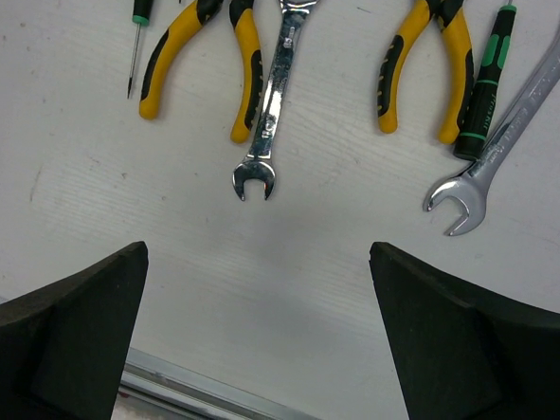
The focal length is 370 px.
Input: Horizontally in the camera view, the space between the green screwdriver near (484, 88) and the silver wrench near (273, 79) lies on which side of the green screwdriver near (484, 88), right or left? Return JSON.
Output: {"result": "left"}
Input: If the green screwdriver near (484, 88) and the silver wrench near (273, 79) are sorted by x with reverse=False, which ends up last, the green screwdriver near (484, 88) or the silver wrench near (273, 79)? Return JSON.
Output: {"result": "the green screwdriver"}
